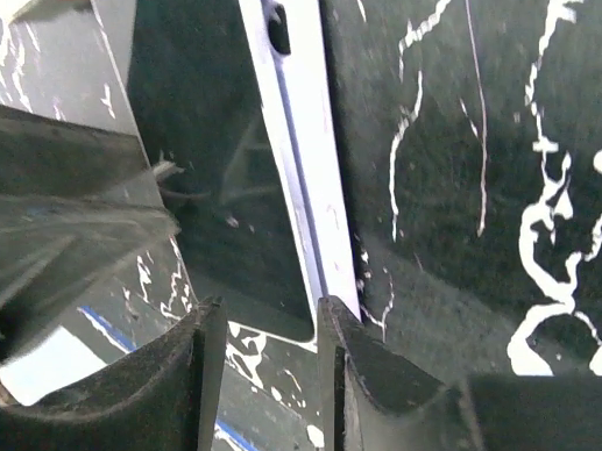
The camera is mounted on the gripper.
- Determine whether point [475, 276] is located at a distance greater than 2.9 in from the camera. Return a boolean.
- true
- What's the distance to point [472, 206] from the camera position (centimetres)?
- ~14 cm
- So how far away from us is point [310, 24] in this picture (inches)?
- ~6 in
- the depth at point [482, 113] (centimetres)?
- ~13 cm
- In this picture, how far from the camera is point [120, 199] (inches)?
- ~9 in
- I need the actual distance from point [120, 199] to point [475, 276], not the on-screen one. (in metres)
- ~0.15 m
